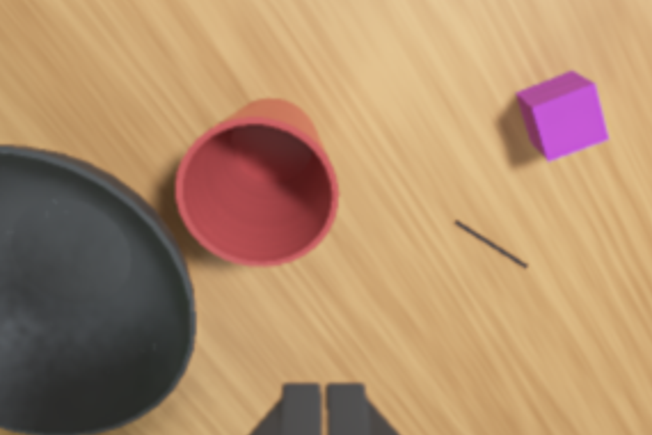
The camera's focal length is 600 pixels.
Operator: In which direction and by how much should the end effector translate sideways to align with the driver bit at <490, 243>?
A: left by 10 centimetres
B: right by 10 centimetres
Robot: B: right by 10 centimetres
Operator: can u tell if the cup at <259, 186> is left or right of gripper
A: right
B: left
Robot: B: left
Operator: State the lateral offset of the block at <563, 115> with respect to the gripper tips.
A: right by 12 centimetres
B: left by 12 centimetres
Robot: A: right by 12 centimetres
Operator: How much further along its pointing direction must the tool tip go to reach the level of the block at <563, 115>?
A: 20 centimetres
B: 29 centimetres
Robot: A: 20 centimetres
